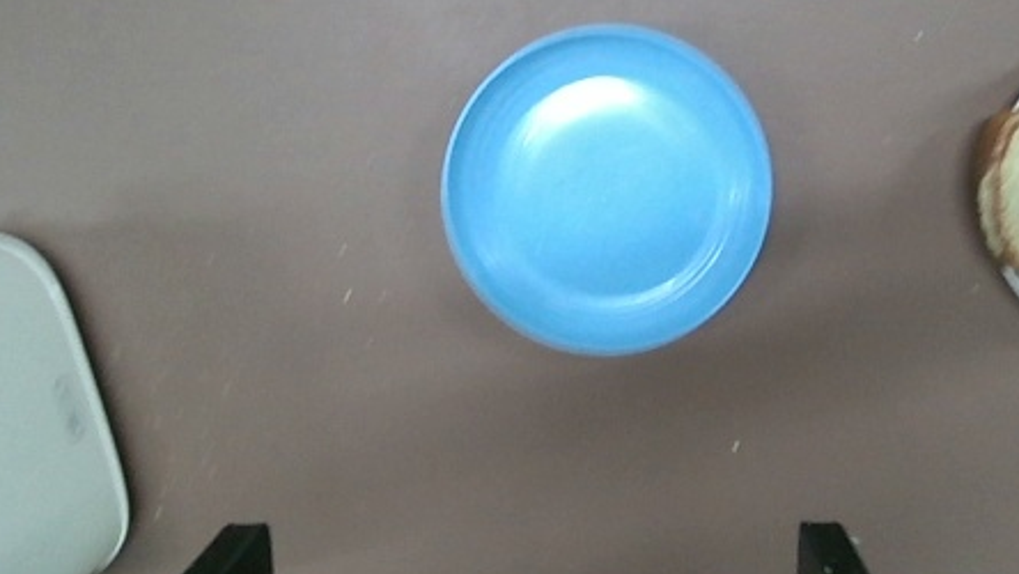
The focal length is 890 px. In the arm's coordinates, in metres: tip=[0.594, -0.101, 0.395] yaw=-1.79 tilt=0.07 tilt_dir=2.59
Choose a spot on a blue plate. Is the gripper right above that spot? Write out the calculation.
Blue plate: pixel (604, 189)
Where the gripper would land: (593, 206)
Error right in the image ~ 0.007 m
Error up in the image ~ 0.011 m
Image right, in the arm's axes = (cos(yaw), sin(yaw)) = (cos(-1.79), sin(-1.79)) = (-0.217, -0.976)
Image up, in the arm's axes = (-sin(yaw), cos(yaw)) = (0.976, -0.217)
Move = error right * image right + error up * image up = 0.007 * (-0.217, -0.976) + 0.011 * (0.976, -0.217) = (0.009, -0.009) m
New position = tip + move = (0.594, -0.101) + (0.009, -0.009) = (0.603, -0.110) m
Distance to move = sqrt(0.009**2 + (-0.009)**2) = 0.013 m
Lined up (within 0.02 m)? 0.013 < 0.02, so yes
